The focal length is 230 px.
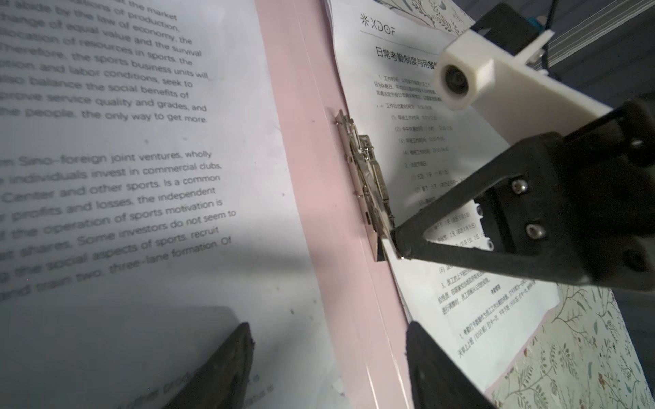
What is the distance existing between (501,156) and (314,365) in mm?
133

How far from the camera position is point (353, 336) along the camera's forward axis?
123 mm

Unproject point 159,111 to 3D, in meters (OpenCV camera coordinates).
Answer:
(-0.074, -0.038, 0.101)

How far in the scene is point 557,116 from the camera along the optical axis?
0.402 ft

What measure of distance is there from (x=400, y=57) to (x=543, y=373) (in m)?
0.33

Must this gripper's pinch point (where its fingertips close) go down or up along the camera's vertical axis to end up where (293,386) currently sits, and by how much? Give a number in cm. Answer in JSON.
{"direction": "down", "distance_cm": 2.4}

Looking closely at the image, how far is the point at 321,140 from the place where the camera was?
0.479 feet

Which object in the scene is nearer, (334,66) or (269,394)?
(269,394)

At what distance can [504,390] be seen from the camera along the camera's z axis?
0.19 metres

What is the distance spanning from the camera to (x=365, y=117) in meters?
0.17

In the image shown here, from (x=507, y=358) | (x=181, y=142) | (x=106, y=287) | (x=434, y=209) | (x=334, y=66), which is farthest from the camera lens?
(x=507, y=358)

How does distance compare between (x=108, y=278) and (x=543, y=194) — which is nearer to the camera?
(x=108, y=278)

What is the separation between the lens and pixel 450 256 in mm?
122

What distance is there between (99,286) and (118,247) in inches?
0.49

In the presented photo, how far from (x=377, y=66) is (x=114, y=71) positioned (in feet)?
0.58

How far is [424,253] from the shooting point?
0.418 ft

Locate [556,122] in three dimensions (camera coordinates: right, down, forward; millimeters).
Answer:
(124, -42, 125)

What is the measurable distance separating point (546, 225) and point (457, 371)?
83 millimetres

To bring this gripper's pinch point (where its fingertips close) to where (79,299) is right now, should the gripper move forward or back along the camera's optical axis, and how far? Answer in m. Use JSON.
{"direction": "back", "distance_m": 0.020}

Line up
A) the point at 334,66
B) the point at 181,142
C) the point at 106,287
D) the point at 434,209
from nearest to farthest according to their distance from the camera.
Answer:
the point at 106,287
the point at 181,142
the point at 434,209
the point at 334,66

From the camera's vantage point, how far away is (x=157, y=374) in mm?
79

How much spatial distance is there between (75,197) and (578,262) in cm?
19.8

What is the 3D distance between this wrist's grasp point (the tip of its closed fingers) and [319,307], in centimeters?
2.3

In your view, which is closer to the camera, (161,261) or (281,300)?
(161,261)

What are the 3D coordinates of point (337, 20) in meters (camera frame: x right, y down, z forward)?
(0.008, -0.138, 0.184)

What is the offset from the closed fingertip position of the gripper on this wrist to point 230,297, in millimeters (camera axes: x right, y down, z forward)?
(-40, -14, 3)

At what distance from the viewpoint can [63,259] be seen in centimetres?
7.4
